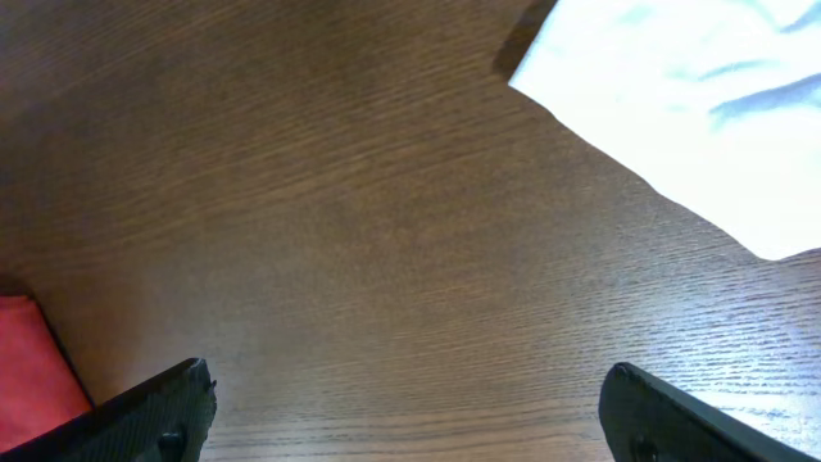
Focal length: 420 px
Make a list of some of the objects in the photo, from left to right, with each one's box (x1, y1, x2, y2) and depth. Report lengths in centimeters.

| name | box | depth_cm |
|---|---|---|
| red cloth | [0, 296, 91, 452] | 28.3 |
| white cloth | [509, 0, 821, 259] | 17.1 |

